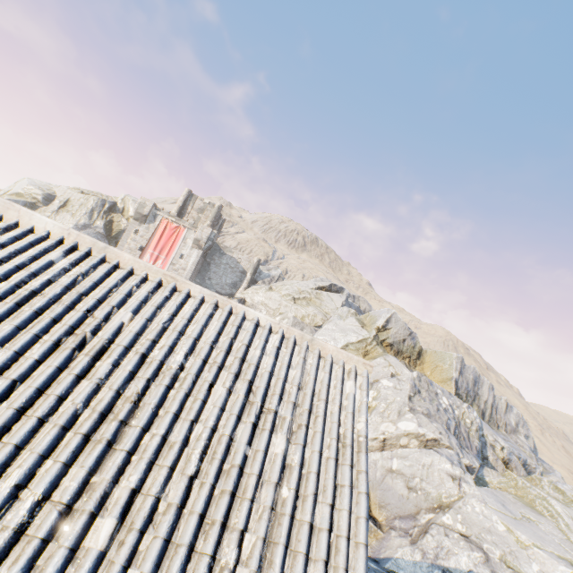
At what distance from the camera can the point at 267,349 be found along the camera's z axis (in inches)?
141

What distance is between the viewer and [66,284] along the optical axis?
316 cm

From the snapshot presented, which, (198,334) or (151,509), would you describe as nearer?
(151,509)

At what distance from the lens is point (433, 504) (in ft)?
32.1

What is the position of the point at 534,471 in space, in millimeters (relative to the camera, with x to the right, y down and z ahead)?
(17025, 12715, 19703)

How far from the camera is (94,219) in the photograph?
34406 millimetres

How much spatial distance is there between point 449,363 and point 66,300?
88.0ft

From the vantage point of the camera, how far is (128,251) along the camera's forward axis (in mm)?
33656

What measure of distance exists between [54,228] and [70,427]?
251 centimetres

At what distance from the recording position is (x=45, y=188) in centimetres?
3797

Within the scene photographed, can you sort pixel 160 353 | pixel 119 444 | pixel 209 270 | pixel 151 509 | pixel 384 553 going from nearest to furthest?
1. pixel 151 509
2. pixel 119 444
3. pixel 160 353
4. pixel 384 553
5. pixel 209 270

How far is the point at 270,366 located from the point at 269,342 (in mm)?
371

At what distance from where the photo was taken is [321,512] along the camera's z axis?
2.62m

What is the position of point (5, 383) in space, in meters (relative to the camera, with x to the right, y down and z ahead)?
(-2.34, 0.81, 2.39)

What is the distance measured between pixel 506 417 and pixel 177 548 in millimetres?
32971

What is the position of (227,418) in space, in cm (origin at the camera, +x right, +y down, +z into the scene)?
(-59, 132, 286)

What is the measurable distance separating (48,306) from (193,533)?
2546mm

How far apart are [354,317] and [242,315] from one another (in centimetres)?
2490

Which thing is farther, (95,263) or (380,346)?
(380,346)

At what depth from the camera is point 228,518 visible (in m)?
2.37

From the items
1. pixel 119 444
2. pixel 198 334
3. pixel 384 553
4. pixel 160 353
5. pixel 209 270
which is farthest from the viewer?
pixel 209 270

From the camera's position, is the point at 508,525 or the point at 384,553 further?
the point at 508,525

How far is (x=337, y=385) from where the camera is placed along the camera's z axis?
3611 millimetres
